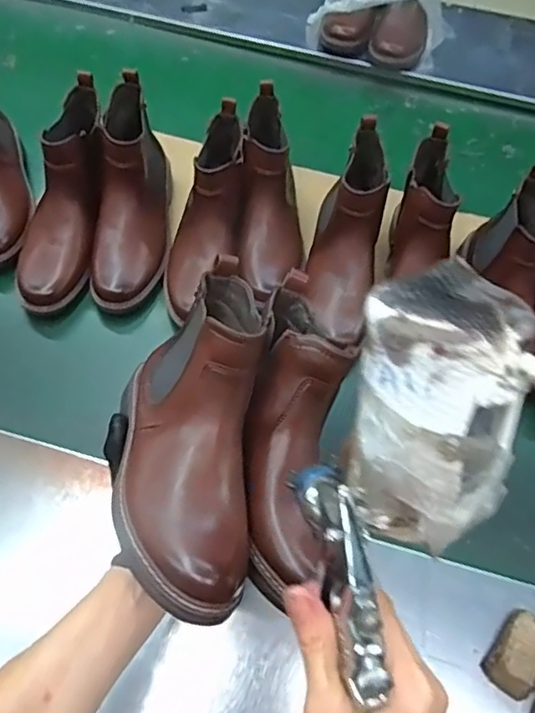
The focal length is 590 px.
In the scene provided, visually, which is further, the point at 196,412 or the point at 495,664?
the point at 495,664

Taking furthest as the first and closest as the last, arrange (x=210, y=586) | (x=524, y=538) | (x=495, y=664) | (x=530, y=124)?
(x=530, y=124)
(x=524, y=538)
(x=495, y=664)
(x=210, y=586)

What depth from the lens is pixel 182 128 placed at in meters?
1.05

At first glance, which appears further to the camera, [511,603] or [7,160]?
[7,160]

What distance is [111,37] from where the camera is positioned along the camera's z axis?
3.347 feet

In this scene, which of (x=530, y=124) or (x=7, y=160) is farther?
(x=530, y=124)

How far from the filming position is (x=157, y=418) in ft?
1.51

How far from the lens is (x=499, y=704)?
0.58 meters

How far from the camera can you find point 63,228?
0.74 meters

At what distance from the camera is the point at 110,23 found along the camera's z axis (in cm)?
102.9

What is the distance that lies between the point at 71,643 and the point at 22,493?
0.890 ft

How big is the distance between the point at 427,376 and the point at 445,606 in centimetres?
44.2

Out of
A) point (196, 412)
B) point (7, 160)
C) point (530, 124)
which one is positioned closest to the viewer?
point (196, 412)

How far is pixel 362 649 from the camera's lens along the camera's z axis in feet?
0.90

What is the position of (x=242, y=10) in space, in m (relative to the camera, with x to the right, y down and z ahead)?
(-0.046, -0.650, 1.068)

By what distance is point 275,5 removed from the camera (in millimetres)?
1080

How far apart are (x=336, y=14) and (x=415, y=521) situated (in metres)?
0.95

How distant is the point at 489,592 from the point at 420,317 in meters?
0.46

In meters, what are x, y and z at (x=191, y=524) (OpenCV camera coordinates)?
(-0.054, 0.118, 0.429)

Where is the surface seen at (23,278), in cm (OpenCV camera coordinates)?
(-32.0, -10.3, 76.8)

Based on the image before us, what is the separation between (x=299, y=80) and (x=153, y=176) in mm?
366

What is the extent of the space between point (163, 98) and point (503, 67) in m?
0.62

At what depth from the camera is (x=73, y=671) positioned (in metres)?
0.40
